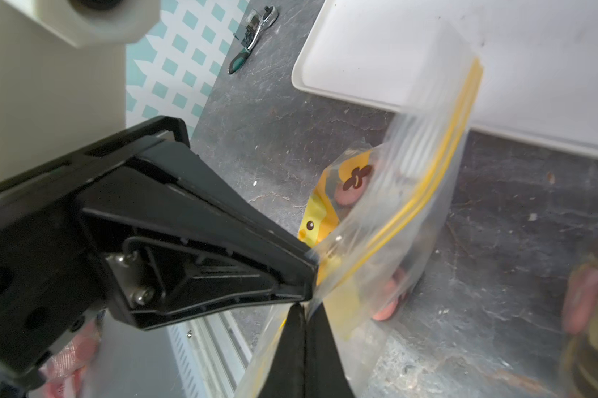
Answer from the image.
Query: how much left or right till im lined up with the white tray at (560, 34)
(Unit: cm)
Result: right 17.2
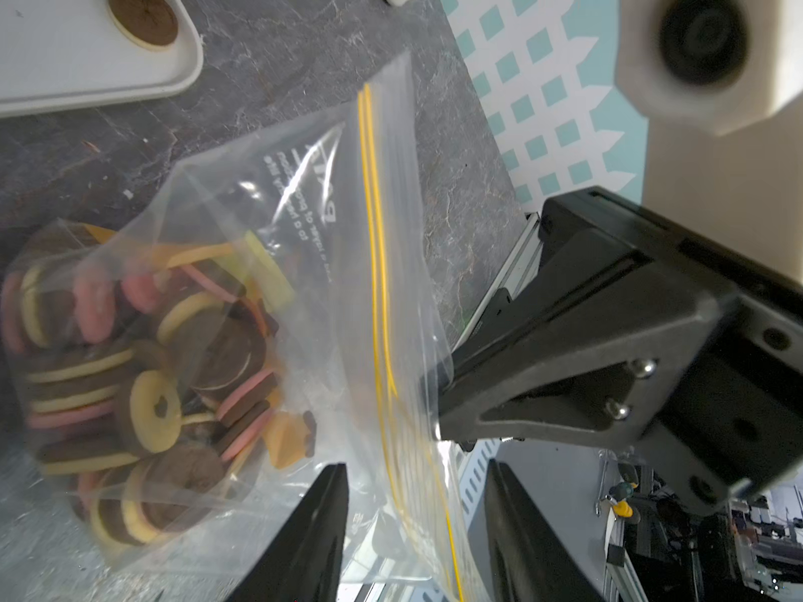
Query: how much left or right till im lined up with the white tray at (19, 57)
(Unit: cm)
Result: left 18.1
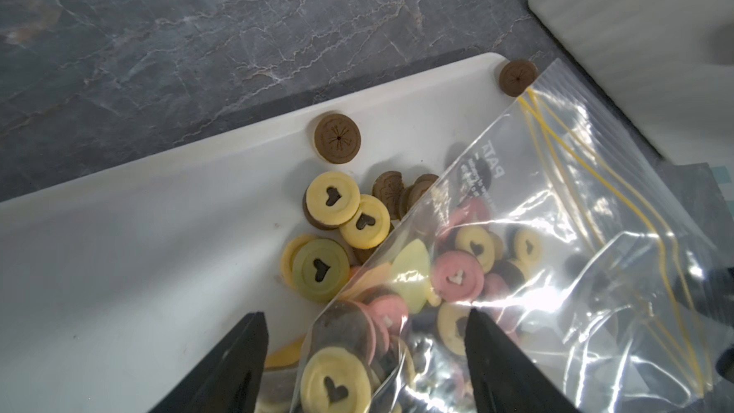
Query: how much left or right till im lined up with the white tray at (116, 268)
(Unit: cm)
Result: left 11.5
